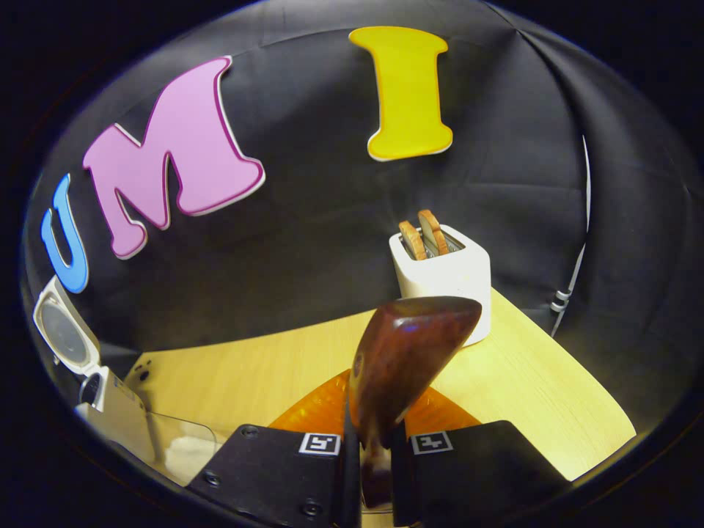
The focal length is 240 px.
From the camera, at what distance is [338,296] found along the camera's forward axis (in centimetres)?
48.1

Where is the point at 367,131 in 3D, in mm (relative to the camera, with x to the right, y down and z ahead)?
(20, -225, 301)

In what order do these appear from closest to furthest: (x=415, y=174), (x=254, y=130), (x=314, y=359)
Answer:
(x=254, y=130) < (x=415, y=174) < (x=314, y=359)

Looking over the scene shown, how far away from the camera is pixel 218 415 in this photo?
29.7cm

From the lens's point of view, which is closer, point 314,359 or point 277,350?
point 314,359

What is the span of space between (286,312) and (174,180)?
0.36m

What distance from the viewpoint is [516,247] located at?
0.42 meters

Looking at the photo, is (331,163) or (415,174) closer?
(331,163)

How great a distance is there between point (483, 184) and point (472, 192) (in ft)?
0.10

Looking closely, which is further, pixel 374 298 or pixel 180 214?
pixel 374 298

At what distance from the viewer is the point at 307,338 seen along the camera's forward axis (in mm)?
479

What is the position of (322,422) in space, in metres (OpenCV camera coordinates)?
(-0.014, 0.076, 0.078)

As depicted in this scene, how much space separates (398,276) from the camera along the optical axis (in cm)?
38.8

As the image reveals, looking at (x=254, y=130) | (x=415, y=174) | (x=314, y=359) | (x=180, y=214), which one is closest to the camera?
(x=254, y=130)

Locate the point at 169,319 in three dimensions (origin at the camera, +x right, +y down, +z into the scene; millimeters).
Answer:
(-439, 144, 424)

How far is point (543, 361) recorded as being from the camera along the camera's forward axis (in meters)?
0.23

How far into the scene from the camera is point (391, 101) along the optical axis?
271 mm

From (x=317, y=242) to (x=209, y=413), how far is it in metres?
0.44

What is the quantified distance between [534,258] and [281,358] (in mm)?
602

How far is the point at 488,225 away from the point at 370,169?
0.27 m

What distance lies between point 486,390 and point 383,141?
44.0cm

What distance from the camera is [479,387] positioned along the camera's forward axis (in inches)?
9.78

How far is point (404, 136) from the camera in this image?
0.32 meters
